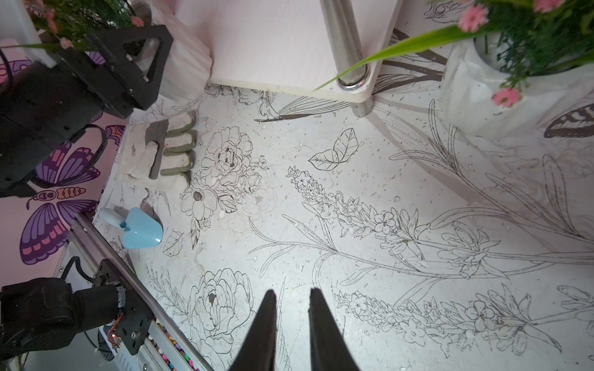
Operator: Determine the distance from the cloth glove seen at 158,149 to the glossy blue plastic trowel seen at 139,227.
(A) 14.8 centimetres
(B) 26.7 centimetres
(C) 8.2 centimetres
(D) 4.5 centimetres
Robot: A
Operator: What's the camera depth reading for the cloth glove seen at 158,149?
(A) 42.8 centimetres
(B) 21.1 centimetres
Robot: A
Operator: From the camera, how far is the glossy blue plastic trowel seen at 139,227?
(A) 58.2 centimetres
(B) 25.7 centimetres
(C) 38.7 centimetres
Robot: C
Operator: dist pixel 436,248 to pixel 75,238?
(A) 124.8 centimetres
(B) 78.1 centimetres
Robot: B
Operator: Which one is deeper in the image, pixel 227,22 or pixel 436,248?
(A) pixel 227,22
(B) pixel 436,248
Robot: A
